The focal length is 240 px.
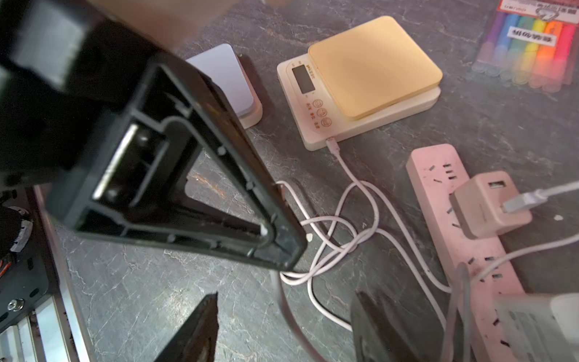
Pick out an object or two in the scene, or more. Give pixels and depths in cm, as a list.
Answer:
- scale (375,66): 30.3 cm
- pink power strip (464,247): 22.2 cm

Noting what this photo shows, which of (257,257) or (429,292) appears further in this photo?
(429,292)

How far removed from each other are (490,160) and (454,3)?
0.843 ft

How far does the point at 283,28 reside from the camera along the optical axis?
40.0 centimetres

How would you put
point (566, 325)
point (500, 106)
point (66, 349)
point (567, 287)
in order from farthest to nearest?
point (500, 106), point (66, 349), point (567, 287), point (566, 325)

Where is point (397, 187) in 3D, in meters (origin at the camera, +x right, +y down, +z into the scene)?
(0.119, 0.006, 0.279)

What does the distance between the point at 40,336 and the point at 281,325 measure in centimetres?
26.2

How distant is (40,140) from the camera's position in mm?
65

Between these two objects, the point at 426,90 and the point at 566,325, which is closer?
the point at 566,325

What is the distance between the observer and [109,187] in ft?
0.259

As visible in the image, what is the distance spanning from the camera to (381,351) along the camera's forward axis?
0.237 ft

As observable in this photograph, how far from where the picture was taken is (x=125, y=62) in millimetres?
65

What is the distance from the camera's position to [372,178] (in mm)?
285

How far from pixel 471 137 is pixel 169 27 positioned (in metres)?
0.324

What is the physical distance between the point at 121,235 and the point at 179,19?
8.4cm

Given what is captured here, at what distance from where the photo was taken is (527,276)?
0.234m

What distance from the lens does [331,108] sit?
30.4cm

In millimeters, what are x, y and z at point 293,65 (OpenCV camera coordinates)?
(5, -151, 339)
